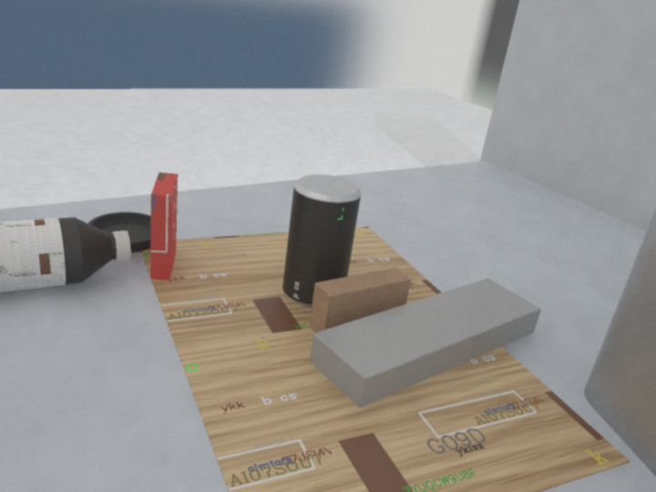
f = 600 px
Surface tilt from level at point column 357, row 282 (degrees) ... 0°
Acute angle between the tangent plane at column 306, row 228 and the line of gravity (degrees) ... 0°
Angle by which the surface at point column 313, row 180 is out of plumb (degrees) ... 90°
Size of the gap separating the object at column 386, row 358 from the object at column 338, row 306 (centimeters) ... 1.1 cm
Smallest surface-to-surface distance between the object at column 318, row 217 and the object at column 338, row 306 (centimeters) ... 2.1 cm
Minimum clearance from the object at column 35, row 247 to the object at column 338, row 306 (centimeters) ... 19.2 cm
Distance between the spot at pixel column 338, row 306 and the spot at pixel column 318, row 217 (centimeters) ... 8.5 cm
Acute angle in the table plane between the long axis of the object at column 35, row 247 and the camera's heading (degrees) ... 59°
